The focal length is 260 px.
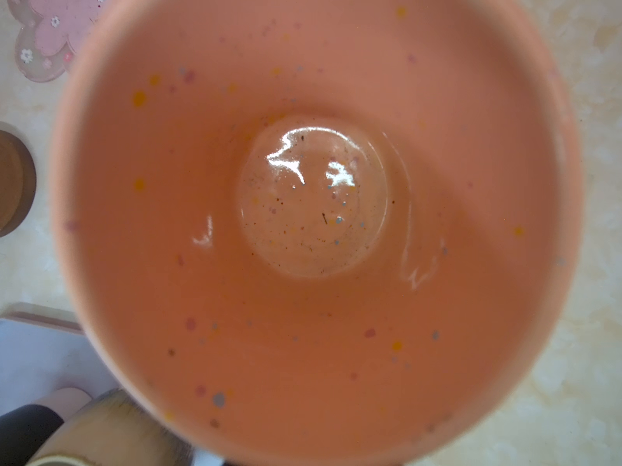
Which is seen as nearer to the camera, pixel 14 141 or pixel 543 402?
pixel 543 402

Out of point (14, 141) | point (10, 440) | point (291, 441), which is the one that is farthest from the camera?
point (14, 141)

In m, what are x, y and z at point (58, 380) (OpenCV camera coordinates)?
(-0.251, 0.137, 0.264)

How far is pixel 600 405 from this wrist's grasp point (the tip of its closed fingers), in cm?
26.9

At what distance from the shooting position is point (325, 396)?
0.245ft

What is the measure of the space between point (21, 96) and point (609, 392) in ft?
1.976

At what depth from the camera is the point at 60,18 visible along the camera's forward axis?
0.862ft

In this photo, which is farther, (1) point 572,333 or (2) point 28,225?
(2) point 28,225

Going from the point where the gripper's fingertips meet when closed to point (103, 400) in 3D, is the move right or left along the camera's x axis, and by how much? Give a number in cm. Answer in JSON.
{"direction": "left", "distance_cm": 15.4}

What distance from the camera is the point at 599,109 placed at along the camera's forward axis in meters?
0.209

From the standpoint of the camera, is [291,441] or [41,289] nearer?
[291,441]

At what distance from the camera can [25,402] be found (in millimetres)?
268

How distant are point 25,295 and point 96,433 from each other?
194mm

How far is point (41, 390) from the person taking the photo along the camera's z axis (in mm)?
266

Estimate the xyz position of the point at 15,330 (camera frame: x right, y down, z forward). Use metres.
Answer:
(-0.301, 0.093, 0.268)

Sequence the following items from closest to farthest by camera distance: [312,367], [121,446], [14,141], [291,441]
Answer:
[291,441] < [312,367] < [121,446] < [14,141]

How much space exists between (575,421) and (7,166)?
1.845 feet

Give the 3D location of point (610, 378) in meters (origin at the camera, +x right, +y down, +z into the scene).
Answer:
(0.236, 0.107, 0.211)

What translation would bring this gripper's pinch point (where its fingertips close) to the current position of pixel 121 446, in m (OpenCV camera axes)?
(-0.120, 0.081, 0.076)

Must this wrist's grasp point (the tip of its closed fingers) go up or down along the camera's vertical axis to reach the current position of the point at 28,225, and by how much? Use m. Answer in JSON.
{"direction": "up", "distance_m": 0.055}

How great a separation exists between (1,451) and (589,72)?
1.717ft

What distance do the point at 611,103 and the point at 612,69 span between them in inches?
1.01

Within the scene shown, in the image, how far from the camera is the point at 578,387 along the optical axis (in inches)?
8.40

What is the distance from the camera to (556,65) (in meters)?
0.213

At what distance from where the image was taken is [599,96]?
20.9 cm

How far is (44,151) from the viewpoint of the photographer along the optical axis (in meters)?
0.269

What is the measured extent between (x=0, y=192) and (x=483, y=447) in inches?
19.91
